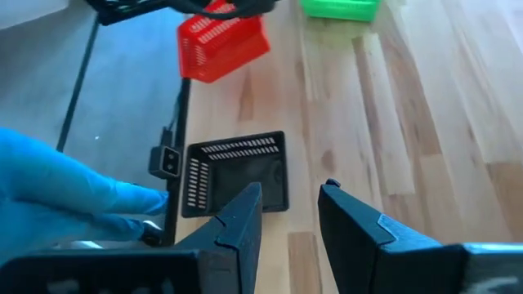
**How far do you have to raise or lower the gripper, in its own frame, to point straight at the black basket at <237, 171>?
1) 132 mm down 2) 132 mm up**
1

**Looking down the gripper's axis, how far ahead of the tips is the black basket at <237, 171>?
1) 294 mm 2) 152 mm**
1

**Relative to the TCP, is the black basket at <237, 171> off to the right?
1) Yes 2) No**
2

